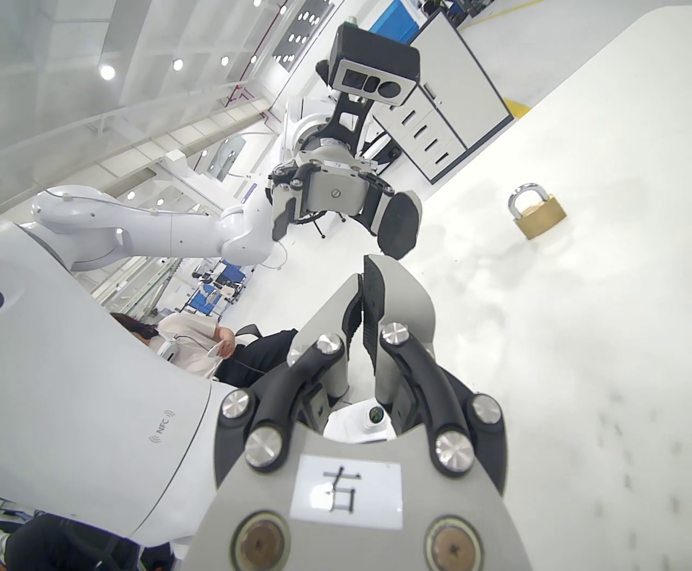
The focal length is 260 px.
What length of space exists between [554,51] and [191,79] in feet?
16.821

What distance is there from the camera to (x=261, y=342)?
123.8 centimetres

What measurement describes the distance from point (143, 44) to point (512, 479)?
4.942m

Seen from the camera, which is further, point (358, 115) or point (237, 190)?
point (237, 190)

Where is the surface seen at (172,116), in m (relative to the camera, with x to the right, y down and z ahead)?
(-3.095, -2.848, 4.332)

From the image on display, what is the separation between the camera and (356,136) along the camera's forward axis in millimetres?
268

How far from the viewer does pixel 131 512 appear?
0.880 feet

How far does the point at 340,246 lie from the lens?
3243 mm

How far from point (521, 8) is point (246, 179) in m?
5.202

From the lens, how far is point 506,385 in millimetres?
219

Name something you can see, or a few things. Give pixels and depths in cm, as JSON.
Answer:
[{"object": "lock", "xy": [536, 217], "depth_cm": 26.8}]

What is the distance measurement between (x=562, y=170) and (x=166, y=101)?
5635 mm

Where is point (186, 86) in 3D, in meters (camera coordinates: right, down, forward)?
(-2.761, -3.282, 4.184)

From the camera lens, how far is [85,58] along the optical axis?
2427mm

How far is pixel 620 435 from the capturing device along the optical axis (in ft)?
0.474

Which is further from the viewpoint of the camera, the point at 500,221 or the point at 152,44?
the point at 152,44

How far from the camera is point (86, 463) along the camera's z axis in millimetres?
253

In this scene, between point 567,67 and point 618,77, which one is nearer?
point 618,77
